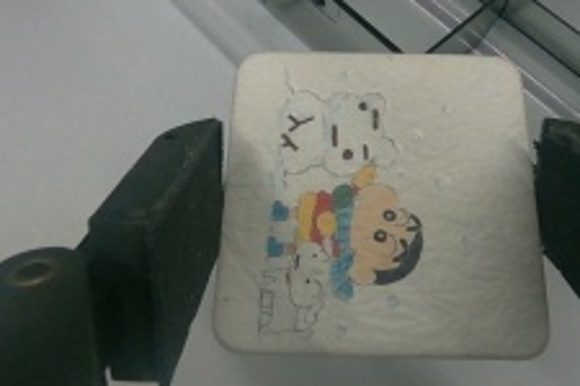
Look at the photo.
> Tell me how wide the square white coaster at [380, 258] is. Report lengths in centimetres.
around 4.9 centimetres
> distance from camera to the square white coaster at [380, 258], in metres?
around 0.086 metres
